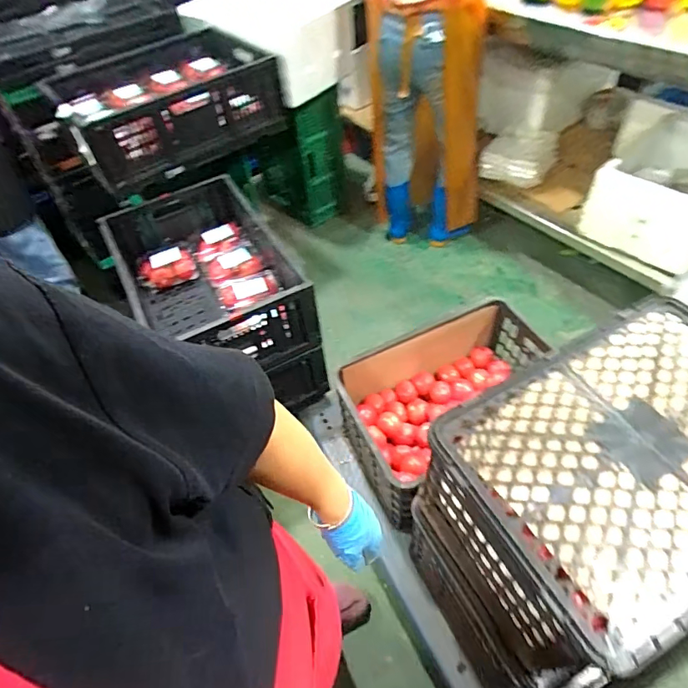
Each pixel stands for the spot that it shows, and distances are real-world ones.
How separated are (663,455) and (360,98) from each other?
80.20 inches

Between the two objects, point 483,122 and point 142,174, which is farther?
point 483,122

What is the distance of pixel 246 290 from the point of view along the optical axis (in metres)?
1.36

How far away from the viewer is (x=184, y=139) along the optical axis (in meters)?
1.34

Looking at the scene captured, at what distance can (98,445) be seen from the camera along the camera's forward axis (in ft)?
0.62

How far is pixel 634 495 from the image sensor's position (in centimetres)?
58.9

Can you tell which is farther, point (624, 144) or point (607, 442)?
point (624, 144)

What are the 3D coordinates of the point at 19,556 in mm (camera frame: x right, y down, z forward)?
(-108, 71, 158)

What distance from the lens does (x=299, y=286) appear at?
1096 mm

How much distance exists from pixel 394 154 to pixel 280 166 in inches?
21.04

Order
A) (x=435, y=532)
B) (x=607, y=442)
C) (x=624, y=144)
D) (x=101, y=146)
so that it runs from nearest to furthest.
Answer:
(x=607, y=442) → (x=435, y=532) → (x=101, y=146) → (x=624, y=144)

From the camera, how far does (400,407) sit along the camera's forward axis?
119.8 cm

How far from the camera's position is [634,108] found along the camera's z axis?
1.70 metres

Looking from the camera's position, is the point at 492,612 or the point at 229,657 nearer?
the point at 229,657

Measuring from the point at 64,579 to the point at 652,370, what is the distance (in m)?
0.77

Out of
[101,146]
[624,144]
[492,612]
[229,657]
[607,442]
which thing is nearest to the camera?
[229,657]

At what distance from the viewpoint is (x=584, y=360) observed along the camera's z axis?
0.72 m

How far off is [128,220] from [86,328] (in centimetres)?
139.0

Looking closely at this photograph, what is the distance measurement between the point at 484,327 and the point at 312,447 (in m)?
0.87

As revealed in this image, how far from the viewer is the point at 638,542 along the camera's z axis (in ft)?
1.83

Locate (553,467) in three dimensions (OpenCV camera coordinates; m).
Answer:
(0.273, 0.160, 0.615)

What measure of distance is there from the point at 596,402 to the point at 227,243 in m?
1.13

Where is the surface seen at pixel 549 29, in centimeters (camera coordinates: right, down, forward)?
(64.0, -97.8, 147.5)
